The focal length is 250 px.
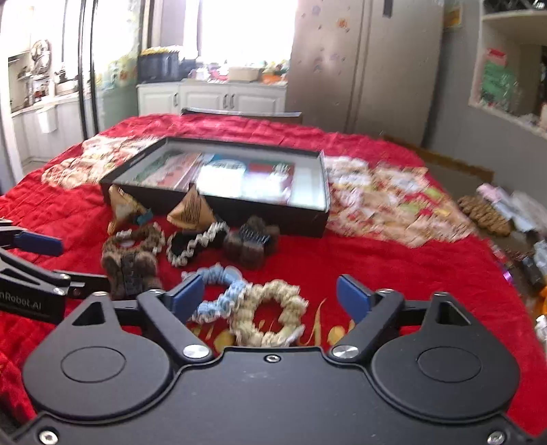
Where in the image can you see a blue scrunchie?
(218, 294)

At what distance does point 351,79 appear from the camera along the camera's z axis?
4.193 ft

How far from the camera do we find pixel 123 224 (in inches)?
11.19

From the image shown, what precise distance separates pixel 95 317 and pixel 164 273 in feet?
0.567

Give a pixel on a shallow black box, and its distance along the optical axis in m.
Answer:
(218, 205), 0.293 m

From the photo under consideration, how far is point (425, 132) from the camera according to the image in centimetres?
141.1

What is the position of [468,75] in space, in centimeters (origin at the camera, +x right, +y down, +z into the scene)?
(103.7, -74.0, 88.9)

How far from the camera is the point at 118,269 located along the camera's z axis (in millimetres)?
185

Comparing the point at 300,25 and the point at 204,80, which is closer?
the point at 300,25

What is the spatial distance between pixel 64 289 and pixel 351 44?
1573 millimetres

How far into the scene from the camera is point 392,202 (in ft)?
1.301

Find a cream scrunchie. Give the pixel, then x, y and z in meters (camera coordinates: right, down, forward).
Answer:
(270, 313), at (-0.001, 0.083, 0.206)

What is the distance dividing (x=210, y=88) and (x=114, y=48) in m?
1.021

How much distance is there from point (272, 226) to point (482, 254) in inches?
12.91

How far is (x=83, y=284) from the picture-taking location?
13.1cm

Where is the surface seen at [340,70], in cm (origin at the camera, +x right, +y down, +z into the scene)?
(39.1, -83.7, 125.9)

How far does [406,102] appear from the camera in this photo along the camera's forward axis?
1273 mm

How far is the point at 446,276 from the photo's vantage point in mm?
256

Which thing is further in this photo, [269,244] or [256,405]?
[269,244]

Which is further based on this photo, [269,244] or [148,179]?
[148,179]
